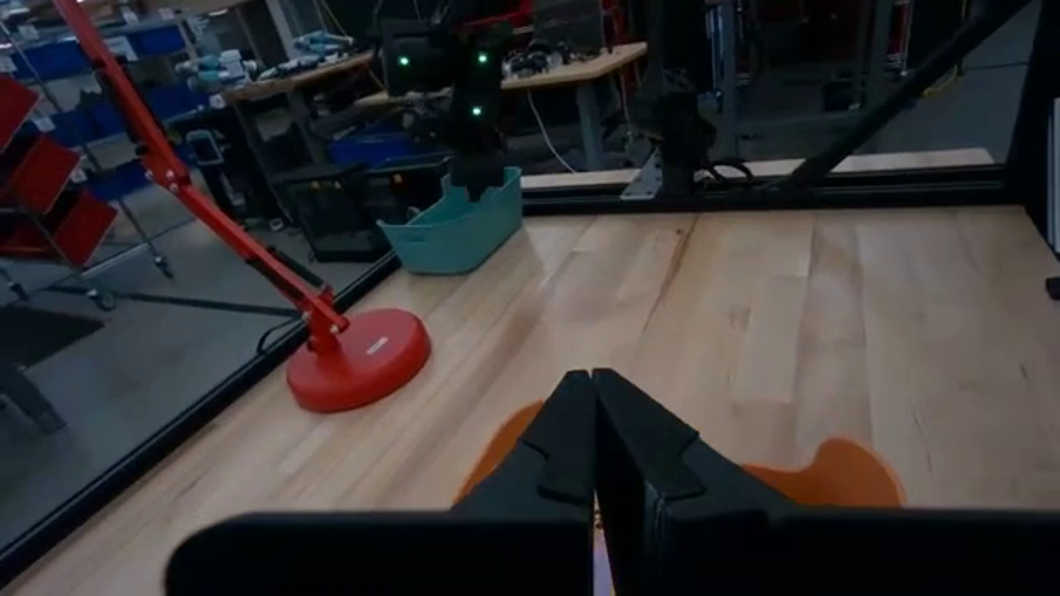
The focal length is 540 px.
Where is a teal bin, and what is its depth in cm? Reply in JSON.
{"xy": [448, 240], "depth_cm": 68.5}
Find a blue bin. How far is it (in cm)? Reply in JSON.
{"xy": [159, 42], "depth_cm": 362.0}
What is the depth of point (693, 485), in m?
0.061
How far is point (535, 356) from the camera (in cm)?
51.8
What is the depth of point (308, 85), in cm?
348.2
